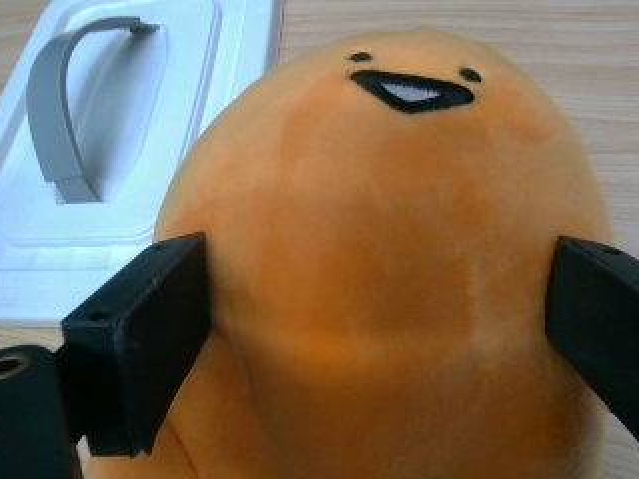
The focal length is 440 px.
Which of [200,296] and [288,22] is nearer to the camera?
[200,296]

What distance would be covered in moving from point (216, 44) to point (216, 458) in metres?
0.226

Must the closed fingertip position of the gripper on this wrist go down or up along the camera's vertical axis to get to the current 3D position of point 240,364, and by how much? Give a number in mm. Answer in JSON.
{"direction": "down", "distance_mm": 20}

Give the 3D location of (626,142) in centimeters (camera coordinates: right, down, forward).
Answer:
(13.0, -4.1, 17.9)

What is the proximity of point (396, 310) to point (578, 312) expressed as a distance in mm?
35

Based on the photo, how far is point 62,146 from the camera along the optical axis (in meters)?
0.207

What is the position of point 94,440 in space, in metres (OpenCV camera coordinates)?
(-0.035, 0.031, 0.068)

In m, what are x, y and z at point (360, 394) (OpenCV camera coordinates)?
(0.008, 0.032, 0.088)

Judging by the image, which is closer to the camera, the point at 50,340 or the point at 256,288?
the point at 256,288

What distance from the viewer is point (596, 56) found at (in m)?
0.200

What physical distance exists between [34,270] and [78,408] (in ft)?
0.579

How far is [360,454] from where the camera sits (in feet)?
0.295

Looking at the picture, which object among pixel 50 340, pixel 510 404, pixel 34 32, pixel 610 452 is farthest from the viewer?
pixel 34 32

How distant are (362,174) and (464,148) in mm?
23

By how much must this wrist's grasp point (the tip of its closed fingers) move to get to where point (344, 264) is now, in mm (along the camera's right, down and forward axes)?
(-7, -1, -23)

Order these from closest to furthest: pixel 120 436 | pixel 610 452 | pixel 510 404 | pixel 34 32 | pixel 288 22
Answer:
pixel 120 436
pixel 510 404
pixel 610 452
pixel 288 22
pixel 34 32

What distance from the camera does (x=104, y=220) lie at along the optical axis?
0.699ft

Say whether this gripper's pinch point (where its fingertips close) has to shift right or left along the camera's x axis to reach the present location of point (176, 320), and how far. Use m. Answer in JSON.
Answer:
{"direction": "left", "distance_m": 0.039}

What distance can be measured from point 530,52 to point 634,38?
0.046 meters

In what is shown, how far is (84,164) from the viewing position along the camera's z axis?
0.232m

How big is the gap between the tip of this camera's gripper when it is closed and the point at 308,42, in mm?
179

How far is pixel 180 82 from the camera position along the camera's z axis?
0.243m

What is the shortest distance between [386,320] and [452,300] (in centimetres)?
1.4

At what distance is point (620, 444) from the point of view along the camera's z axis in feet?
0.422

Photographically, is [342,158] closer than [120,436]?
No

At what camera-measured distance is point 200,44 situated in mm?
253

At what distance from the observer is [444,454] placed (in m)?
0.090
